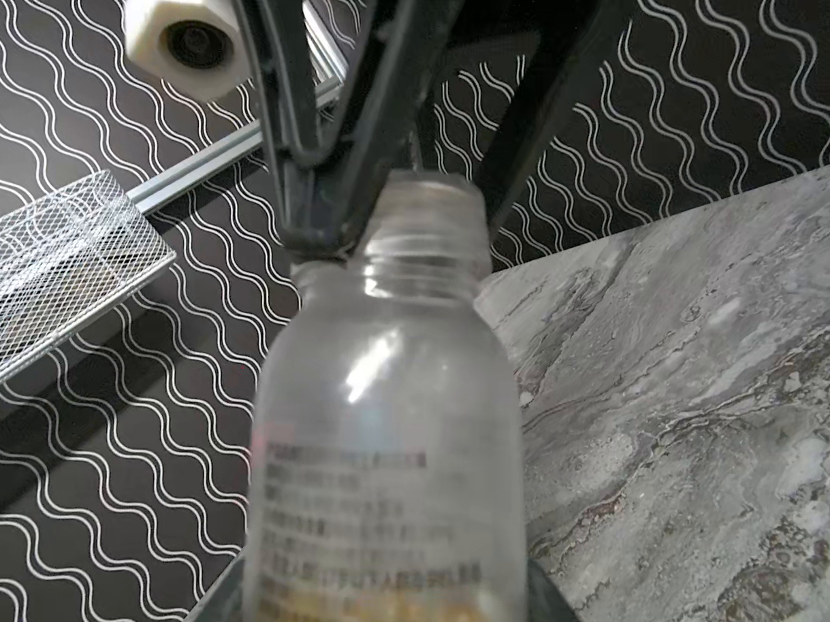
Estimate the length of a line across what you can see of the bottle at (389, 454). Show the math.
True size ≈ 4.4 cm
Opposite edges: (251, 456), (520, 454)
Size in pixels = sqrt((520 - 251)^2 + (456 - 454)^2) = 269 px
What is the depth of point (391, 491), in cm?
6.5
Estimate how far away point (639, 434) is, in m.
0.327
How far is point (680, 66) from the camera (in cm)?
50.2
